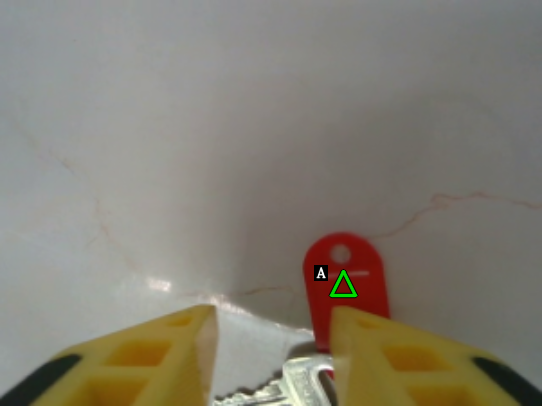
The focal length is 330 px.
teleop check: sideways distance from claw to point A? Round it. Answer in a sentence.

The sideways correction needed to align the end effector with point A is 2 centimetres to the right.

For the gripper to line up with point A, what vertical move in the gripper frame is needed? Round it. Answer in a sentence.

In the end effector's frame, point A's up/down displacement from the approach line is 1 centimetre up.

